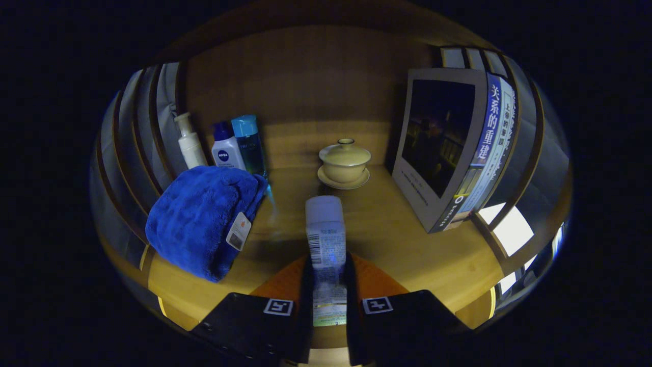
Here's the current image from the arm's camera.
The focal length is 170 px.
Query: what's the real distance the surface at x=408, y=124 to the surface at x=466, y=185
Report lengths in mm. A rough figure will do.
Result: About 152 millimetres.
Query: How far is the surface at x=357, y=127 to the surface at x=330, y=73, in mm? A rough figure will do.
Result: About 139 millimetres.
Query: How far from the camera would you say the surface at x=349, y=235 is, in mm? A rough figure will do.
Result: About 215 millimetres.
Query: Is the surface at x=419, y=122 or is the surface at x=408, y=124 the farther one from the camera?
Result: The surface at x=408, y=124.
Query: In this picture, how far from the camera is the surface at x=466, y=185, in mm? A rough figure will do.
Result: About 144 millimetres.
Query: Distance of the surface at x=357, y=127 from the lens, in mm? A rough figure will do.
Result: About 314 millimetres.
